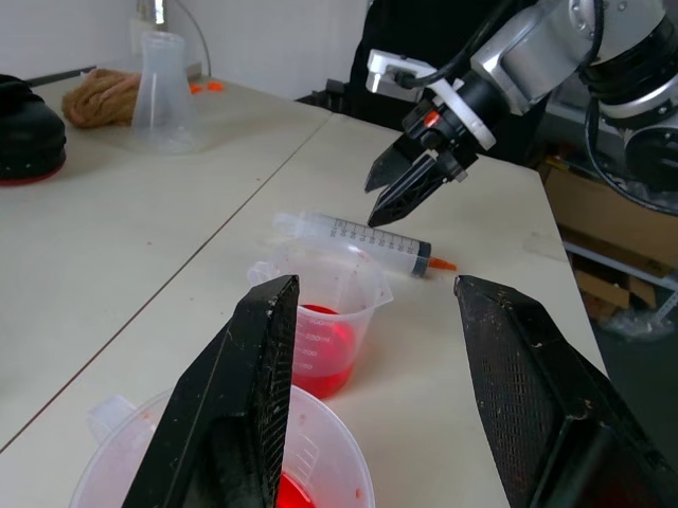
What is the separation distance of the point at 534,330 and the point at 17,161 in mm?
484

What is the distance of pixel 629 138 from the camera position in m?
0.306

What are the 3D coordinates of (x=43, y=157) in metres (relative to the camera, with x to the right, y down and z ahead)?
(-0.293, -0.100, 0.422)

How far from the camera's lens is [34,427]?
235mm

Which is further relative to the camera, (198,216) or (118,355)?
(198,216)

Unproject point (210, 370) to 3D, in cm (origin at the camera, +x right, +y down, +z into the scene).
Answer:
(-1.9, 1.8, 6.6)

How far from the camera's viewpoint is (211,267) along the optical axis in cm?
37.3

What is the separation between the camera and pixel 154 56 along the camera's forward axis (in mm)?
482

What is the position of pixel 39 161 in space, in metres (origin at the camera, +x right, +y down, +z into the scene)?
(-0.295, -0.095, 0.418)

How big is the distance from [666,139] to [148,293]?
0.400 m

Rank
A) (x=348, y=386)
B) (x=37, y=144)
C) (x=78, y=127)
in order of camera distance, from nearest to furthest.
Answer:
(x=348, y=386) < (x=37, y=144) < (x=78, y=127)

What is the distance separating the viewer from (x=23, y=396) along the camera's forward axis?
0.247 meters

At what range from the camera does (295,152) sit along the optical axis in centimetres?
60.9

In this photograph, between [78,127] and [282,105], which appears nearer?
[78,127]

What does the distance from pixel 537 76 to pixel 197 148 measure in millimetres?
419

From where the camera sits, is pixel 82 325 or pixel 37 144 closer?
pixel 82 325

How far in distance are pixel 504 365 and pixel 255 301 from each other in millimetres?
47

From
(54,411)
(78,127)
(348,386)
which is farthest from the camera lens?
(78,127)

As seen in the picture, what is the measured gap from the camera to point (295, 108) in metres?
0.782

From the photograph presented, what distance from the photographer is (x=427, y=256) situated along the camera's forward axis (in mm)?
401

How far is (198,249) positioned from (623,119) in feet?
1.185

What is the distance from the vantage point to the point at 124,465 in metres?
0.156

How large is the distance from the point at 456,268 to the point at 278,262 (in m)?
0.226
